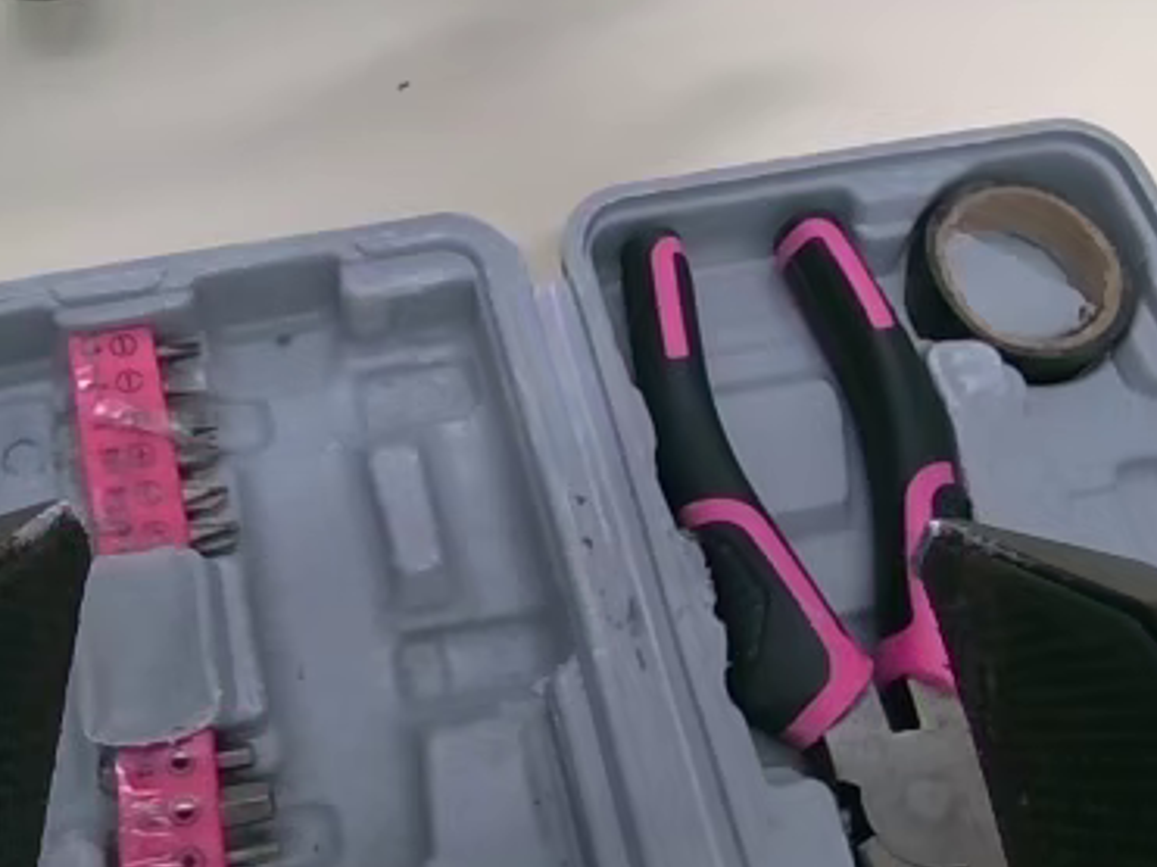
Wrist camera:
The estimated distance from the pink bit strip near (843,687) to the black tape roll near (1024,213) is 111 mm.
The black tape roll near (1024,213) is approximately 42 mm in width.
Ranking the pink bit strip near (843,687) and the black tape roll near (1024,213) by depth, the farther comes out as the black tape roll.
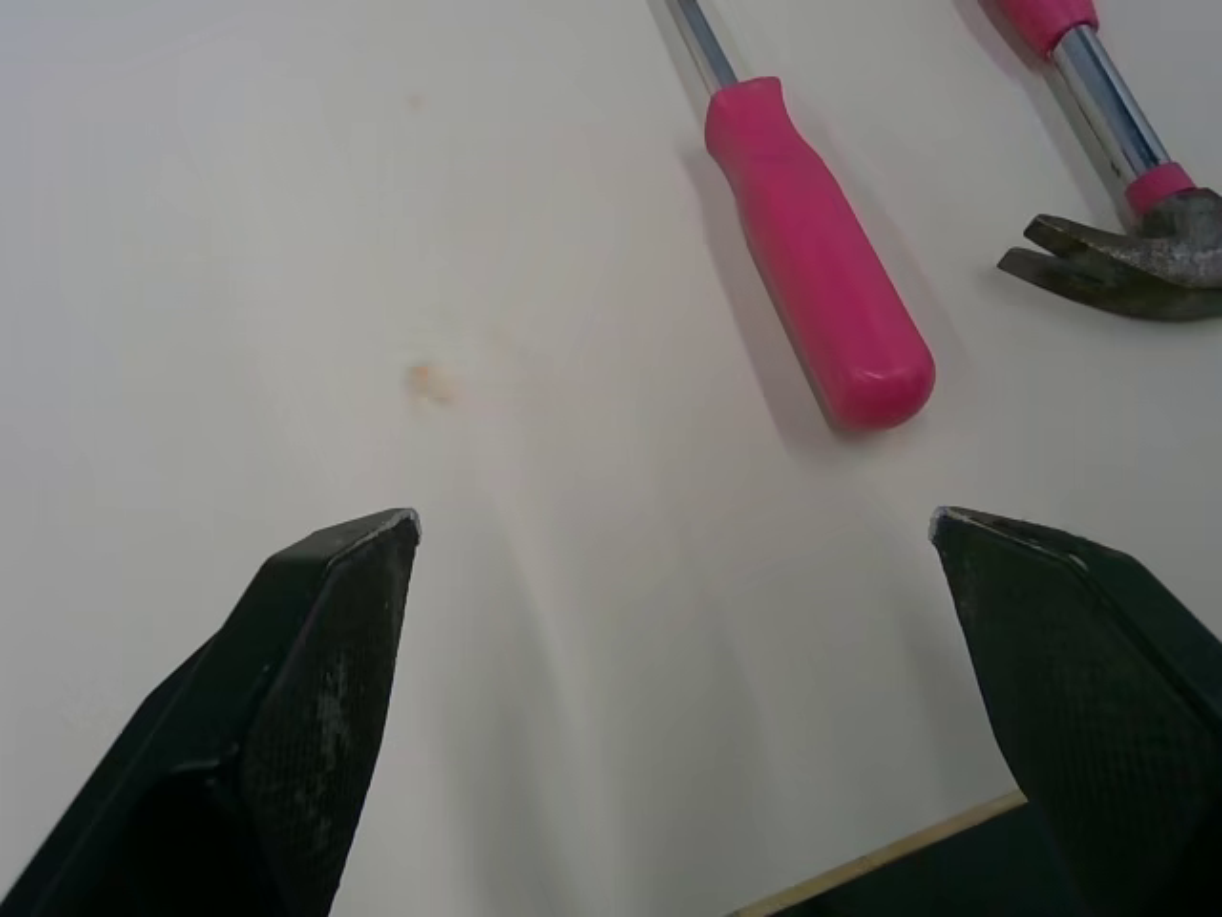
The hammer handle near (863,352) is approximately 22 mm in width.
